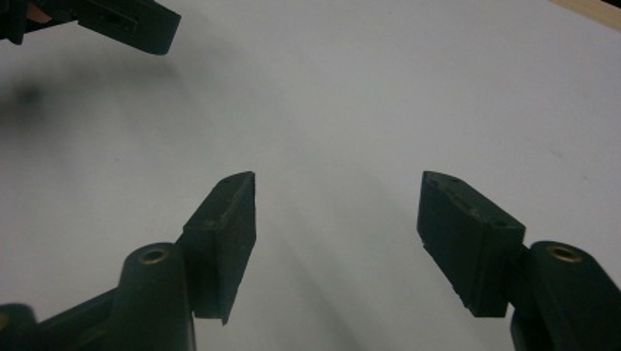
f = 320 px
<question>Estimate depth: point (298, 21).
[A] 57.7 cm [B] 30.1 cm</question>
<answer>[B]</answer>
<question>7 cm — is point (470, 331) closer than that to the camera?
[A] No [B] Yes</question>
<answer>[A]</answer>
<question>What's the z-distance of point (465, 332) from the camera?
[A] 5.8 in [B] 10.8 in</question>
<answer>[A]</answer>
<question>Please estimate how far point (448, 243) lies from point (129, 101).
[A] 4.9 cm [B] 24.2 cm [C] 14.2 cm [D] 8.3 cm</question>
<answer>[B]</answer>
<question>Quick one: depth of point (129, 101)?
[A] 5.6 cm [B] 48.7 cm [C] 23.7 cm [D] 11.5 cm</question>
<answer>[C]</answer>
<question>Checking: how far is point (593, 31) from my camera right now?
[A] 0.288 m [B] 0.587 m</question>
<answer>[A]</answer>
